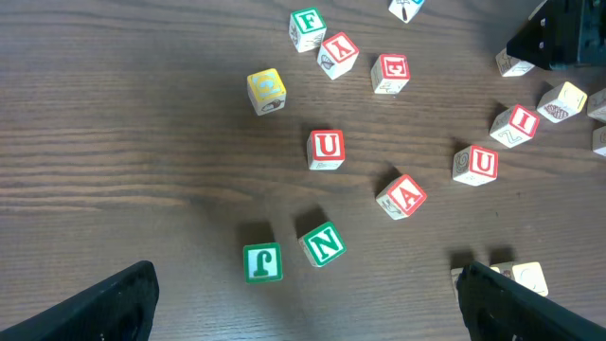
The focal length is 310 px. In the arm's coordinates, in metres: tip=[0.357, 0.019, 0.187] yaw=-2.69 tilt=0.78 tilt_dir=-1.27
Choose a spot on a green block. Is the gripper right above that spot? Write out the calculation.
Green block: pixel (261, 254)
Going straight down, the gripper lands at: (273, 274)
Gap right in the picture ≈ -0.010 m
Gap up in the picture ≈ 0.015 m
Picture right, in the arm's axes = (cos(yaw), sin(yaw)) = (cos(-2.69), sin(-2.69)) = (-0.900, -0.436)
Picture up, in the arm's axes = (-sin(yaw), cos(yaw)) = (0.436, -0.900)
Move = gap right × picture right + gap up × picture up = -0.010 × (-0.900, -0.436) + 0.015 × (0.436, -0.900) = (0.016, -0.009) m
Target = tip + move = (0.357, 0.019) + (0.016, -0.009) = (0.373, 0.010) m
Distance to move = √(0.016² + (-0.009)²) = 0.018 m
Lined up (within 0.02 m)? 0.018 < 0.02, so yes
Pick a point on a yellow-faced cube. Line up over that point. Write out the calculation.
Yellow-faced cube: pixel (263, 81)
Going straight down, the gripper lands at: (273, 274)
Gap right in the picture ≈ -0.017 m
Gap up in the picture ≈ 0.176 m
Picture right, in the arm's axes = (cos(yaw), sin(yaw)) = (cos(-2.69), sin(-2.69)) = (-0.900, -0.436)
Picture up, in the arm's axes = (-sin(yaw), cos(yaw)) = (0.436, -0.900)
Move = gap right × picture right + gap up × picture up = -0.017 × (-0.900, -0.436) + 0.176 × (0.436, -0.900) = (0.092, -0.151) m
Target = tip + move = (0.357, 0.019) + (0.092, -0.151) = (0.449, -0.132) m
Distance to move = √(0.092² + (-0.151)²) = 0.177 m
Lined up already (within 0.02 m)? 0.177 ≥ 0.02, so no
